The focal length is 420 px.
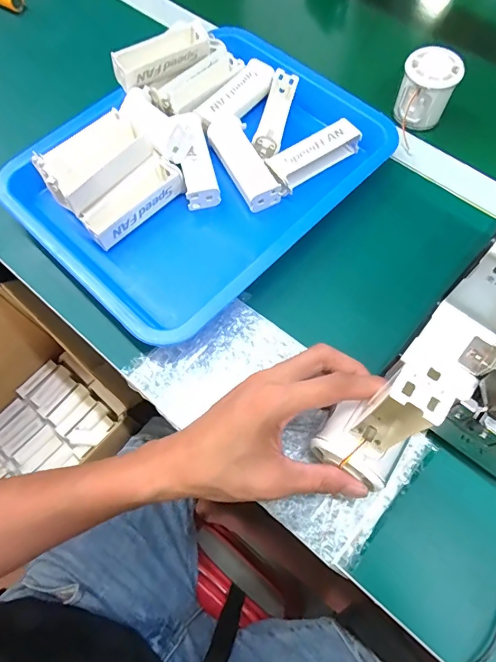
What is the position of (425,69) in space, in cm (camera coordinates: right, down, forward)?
(18.3, -26.8, 43.1)

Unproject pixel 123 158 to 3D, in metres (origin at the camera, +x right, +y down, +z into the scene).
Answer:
(-0.115, -0.159, 0.386)

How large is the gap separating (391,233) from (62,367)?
33.69 inches

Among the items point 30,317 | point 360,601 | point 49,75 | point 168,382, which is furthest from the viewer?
point 30,317

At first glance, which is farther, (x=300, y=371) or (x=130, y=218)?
(x=130, y=218)

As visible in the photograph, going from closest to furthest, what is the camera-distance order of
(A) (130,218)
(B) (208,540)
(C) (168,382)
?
(C) (168,382)
(A) (130,218)
(B) (208,540)

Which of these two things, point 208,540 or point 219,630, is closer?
point 219,630

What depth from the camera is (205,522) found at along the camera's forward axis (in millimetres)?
855

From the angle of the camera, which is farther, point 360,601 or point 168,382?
point 360,601

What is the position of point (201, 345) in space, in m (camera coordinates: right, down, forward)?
(-0.040, 0.013, 0.364)

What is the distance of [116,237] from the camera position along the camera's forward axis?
39.2 centimetres

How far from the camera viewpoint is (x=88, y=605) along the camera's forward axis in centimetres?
43.1

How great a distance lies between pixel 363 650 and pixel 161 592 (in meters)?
0.24

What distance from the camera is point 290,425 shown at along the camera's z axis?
0.34 m

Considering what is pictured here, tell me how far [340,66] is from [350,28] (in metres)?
0.09

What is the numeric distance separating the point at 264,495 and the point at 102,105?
0.41m

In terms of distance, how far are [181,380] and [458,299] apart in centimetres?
22.1

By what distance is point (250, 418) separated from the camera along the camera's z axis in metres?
0.27

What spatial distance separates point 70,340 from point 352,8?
1004 millimetres

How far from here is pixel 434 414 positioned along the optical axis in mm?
191

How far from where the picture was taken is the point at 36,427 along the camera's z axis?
97.5 cm

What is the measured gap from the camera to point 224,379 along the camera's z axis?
1.165 ft

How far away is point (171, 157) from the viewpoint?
0.40 metres
